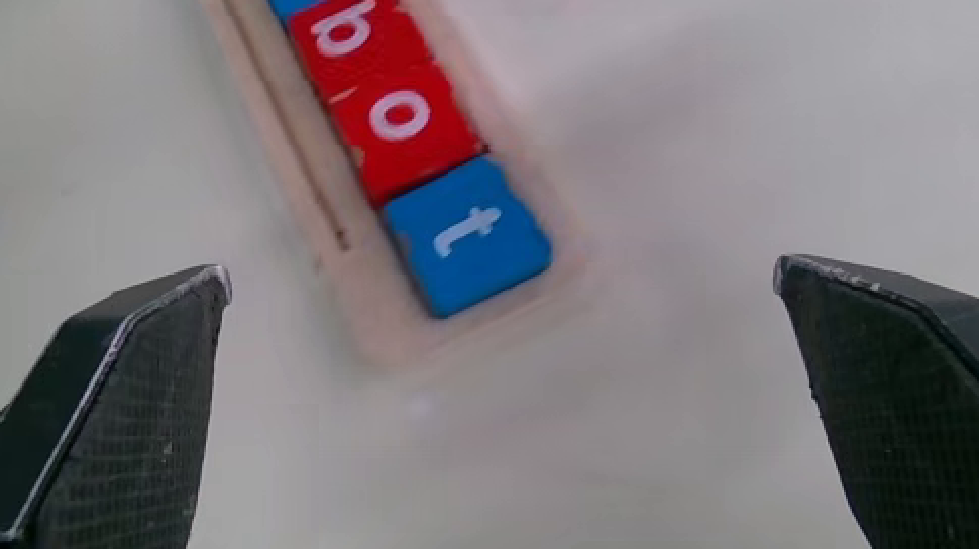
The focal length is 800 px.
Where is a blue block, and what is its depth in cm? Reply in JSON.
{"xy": [469, 237], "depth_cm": 19.0}
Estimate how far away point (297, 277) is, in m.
0.198
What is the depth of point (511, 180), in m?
0.198
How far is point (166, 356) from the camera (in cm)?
8.0
